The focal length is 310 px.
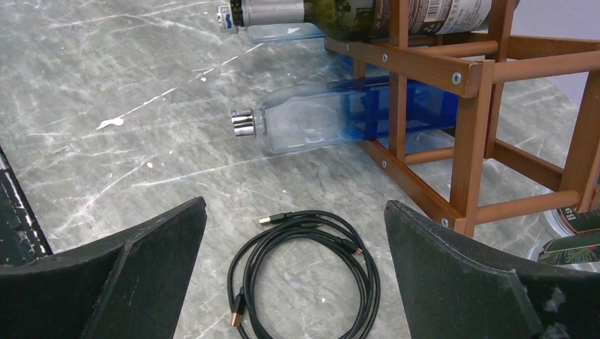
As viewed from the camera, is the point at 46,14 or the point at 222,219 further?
the point at 46,14

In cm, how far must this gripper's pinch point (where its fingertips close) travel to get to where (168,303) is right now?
6.6

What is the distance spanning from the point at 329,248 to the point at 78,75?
41.6 cm

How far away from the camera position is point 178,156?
0.391m

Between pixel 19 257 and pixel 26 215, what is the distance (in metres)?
0.047

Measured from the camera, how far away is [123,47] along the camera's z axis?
0.446 meters

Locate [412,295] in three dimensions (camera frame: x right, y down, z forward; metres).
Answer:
(0.039, 0.046, 0.111)

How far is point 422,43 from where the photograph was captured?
0.347m

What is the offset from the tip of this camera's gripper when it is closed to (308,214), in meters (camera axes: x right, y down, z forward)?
(0.010, 0.036, 0.215)

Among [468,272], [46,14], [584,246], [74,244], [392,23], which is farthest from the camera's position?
[46,14]

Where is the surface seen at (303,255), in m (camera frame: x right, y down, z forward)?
(-0.002, 0.102, 0.358)

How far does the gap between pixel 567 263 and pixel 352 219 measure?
0.734 ft

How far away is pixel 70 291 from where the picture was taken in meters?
0.066

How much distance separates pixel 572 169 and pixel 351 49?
240mm

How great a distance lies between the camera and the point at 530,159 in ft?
0.933

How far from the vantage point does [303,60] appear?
464 mm

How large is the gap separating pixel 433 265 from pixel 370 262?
0.274 meters

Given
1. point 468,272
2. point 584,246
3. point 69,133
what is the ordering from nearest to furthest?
point 468,272 → point 584,246 → point 69,133

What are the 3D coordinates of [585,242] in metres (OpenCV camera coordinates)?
(0.280, 0.075, 0.304)

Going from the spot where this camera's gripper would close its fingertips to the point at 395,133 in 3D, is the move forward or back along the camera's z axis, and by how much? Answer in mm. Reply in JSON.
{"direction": "forward", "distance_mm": 153}

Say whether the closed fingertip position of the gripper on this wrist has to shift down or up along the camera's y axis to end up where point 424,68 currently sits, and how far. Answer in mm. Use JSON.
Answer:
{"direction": "up", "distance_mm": 91}

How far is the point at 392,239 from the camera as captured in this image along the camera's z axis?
0.137 metres

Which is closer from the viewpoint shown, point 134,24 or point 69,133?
point 69,133

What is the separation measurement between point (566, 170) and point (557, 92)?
0.330 metres

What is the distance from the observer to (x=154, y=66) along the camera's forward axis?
43.8 centimetres

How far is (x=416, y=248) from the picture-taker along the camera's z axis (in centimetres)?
10.7

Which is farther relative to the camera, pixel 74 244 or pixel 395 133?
pixel 74 244
